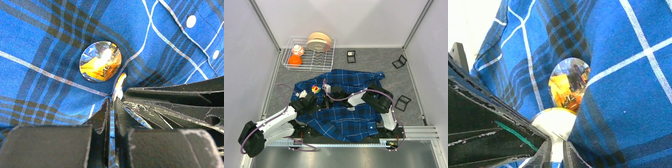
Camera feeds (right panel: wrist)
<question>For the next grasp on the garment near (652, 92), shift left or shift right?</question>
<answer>Right, I think.</answer>
